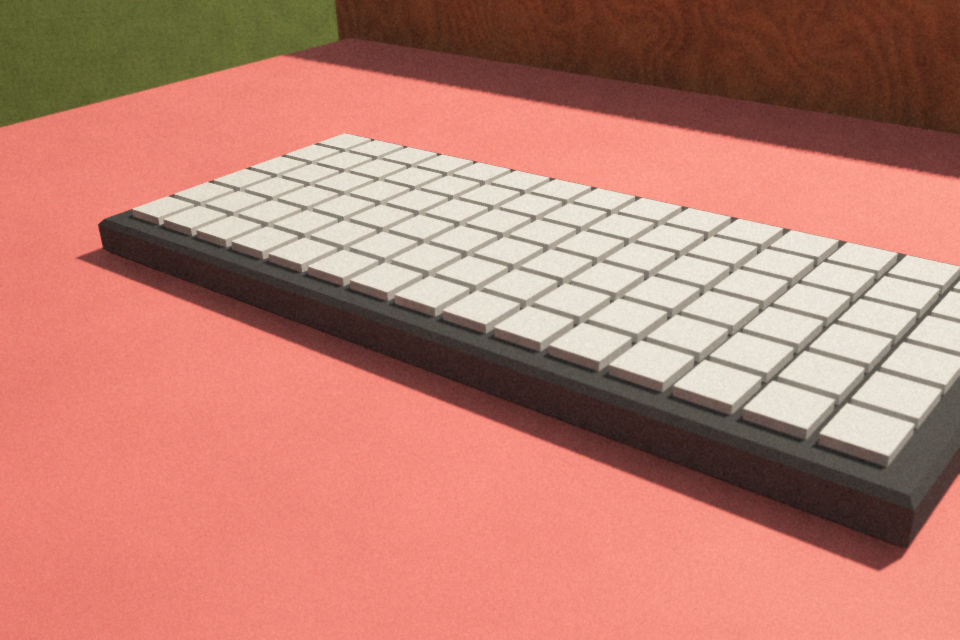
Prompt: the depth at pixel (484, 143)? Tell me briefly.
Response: 0.510 m from the camera.

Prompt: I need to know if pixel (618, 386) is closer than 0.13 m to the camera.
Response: No

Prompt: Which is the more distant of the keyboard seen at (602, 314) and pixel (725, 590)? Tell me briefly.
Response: The keyboard seen at (602, 314), by depth.

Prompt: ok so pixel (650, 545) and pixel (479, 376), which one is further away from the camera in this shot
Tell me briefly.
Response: Pixel (479, 376), I'd say.

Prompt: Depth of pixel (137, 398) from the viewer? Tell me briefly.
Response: Around 0.307 m.

